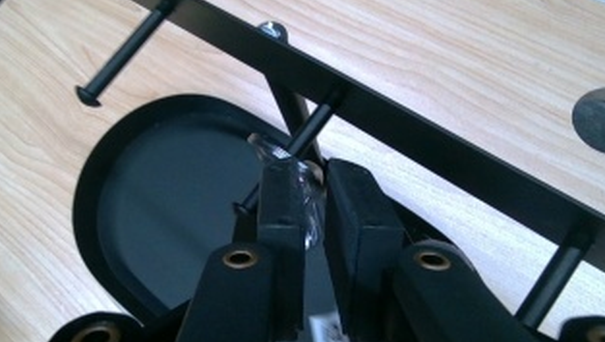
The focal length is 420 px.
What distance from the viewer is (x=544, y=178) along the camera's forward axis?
0.935 feet

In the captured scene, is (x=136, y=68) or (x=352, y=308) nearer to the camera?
(x=352, y=308)

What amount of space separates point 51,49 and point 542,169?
0.417 meters

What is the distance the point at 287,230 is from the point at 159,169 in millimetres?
267

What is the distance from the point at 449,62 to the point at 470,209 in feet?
0.369

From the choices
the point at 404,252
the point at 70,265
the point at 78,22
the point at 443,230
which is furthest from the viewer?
the point at 78,22

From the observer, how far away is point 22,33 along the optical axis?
1.271 ft

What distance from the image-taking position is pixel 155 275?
29.3cm

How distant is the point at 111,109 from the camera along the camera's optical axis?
13.63 inches

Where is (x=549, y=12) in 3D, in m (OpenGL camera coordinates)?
(0.183, 0.117, -0.323)

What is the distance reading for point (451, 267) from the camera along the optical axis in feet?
0.227

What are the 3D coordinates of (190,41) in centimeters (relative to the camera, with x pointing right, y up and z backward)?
(-9.7, 11.1, -35.8)

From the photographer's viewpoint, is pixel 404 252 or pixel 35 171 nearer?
pixel 404 252

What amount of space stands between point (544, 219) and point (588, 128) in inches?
9.48

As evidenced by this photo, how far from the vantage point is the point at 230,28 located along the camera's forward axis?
0.116m

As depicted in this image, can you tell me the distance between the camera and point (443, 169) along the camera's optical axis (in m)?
0.110

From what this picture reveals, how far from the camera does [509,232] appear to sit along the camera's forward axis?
27.5cm

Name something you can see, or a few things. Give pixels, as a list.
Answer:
- peg (308, 126)
- small clear packet (314, 219)
